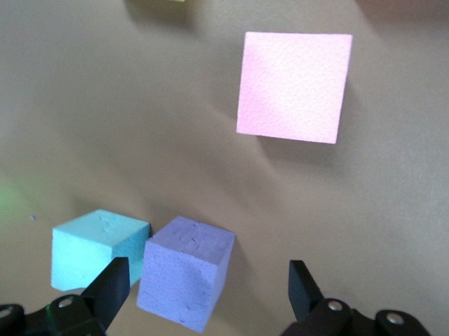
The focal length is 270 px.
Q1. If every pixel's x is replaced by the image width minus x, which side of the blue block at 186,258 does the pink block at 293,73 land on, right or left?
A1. Left

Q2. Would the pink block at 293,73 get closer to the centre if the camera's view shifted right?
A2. Yes

